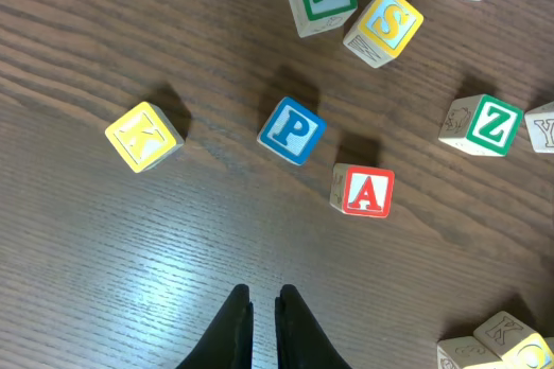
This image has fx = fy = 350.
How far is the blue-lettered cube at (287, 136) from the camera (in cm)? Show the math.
Actual size: about 3.1 cm
Opposite edges: (277, 154), (306, 109)
Apparent size = sqrt((306 - 277)^2 + (154 - 109)^2) = 54 px
Depth = focal length * actual size / apparent size = 350 * 3.1 / 54 = 20.1 cm
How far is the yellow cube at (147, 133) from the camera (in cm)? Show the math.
Actual size: about 3.3 cm
Opposite edges: (120, 154), (166, 119)
Apparent size = sqrt((166 - 120)^2 + (154 - 119)^2) = 58 px
Depth = focal length * actual size / apparent size = 350 * 3.3 / 58 = 19.9 cm
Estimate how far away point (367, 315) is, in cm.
24.9
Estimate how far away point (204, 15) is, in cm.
21.8
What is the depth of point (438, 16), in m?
0.228
